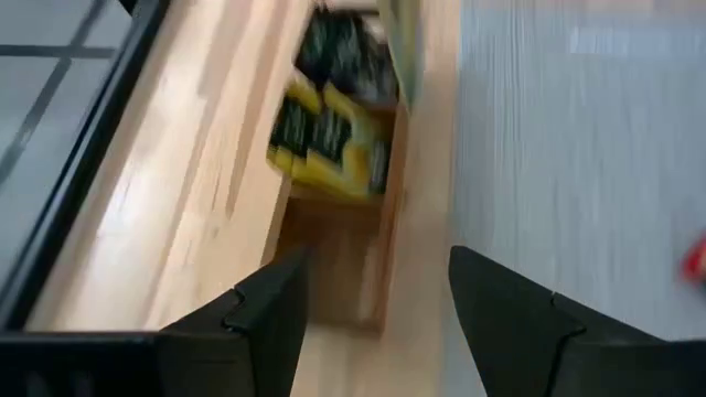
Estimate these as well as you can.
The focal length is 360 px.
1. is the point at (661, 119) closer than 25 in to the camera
yes
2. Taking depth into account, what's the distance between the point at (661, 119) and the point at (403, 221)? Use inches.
9 in or so.
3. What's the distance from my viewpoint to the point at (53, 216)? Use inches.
The depth is 12 in.
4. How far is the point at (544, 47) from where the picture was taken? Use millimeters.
I'd estimate 325 mm.
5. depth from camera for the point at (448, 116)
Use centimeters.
It's roughly 31 cm from the lens.
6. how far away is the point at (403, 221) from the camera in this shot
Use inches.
It's 11 in away.
